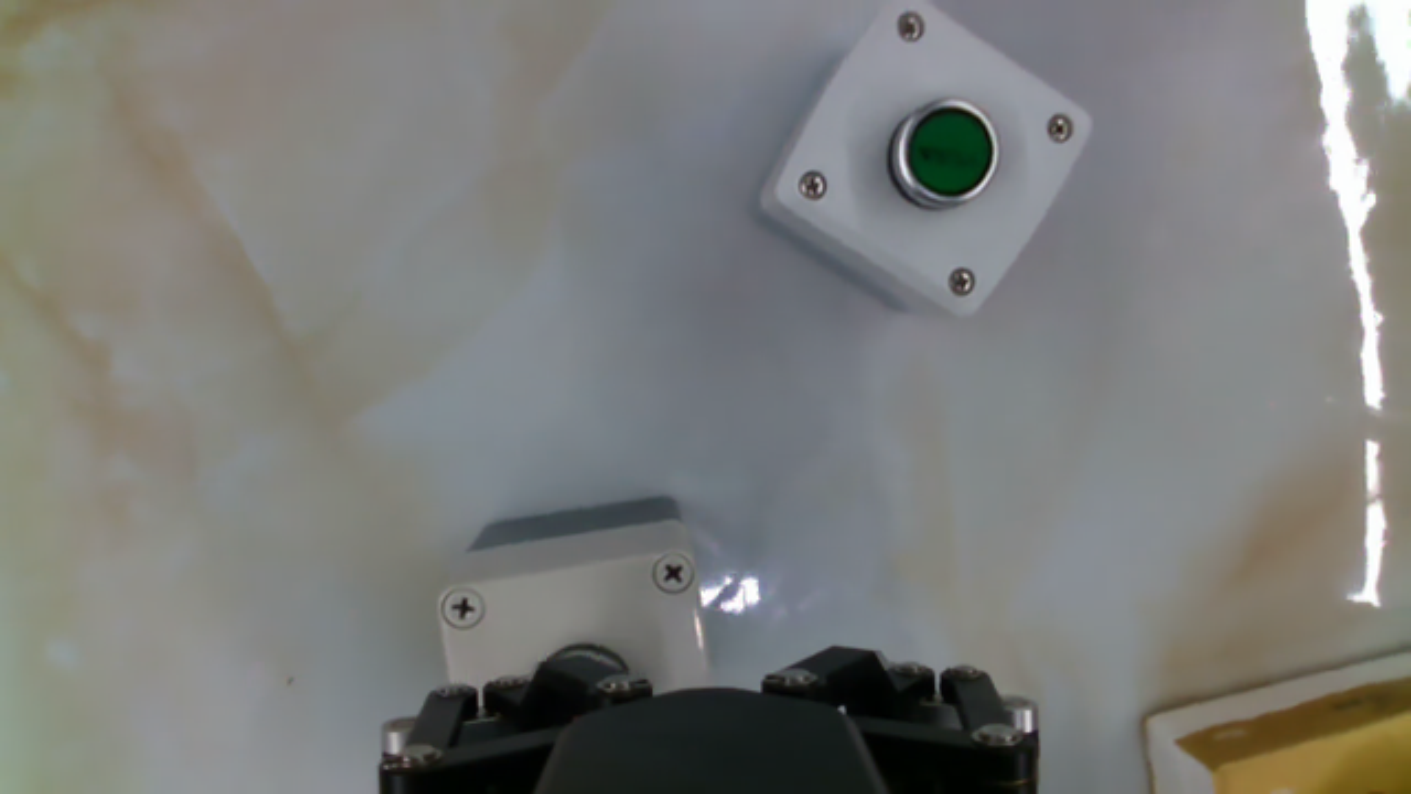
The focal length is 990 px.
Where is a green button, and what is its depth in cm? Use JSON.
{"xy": [953, 144], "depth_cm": 27.9}
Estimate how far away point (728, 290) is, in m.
0.365
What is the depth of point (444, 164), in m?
0.352
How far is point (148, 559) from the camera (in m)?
0.358
